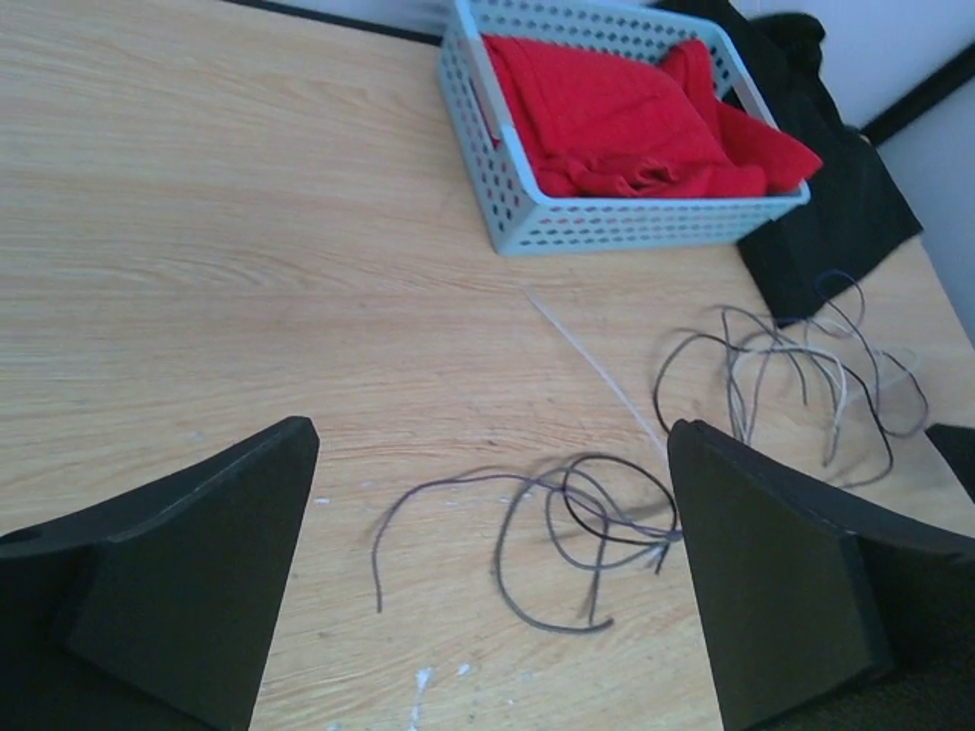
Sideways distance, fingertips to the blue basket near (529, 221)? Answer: right: 3.5 cm
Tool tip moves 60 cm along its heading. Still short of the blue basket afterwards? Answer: no
